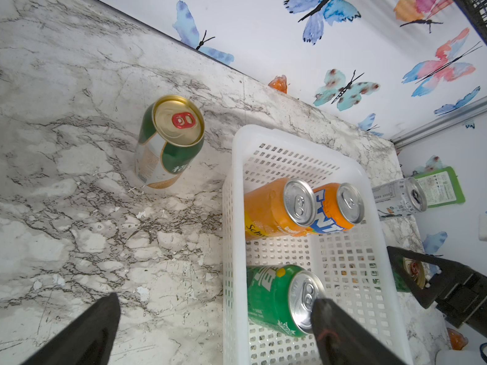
how much do we shift the wrist sideways to center the fingers on the orange can @ (281, 208) 7.2 cm right
Identify whether the bright green can @ (285, 289) is left or right of the gripper in the image. Right
Where's the basket @ (347, 258) relative to the claw, left or right? Right
What's the forward offset of the basket @ (347, 258) from the fingertips along the tool axis? 19.0 cm
What is the depth gap between the gripper fingertips and the bright green can @ (285, 289), along the approach direction only? 7.6 cm
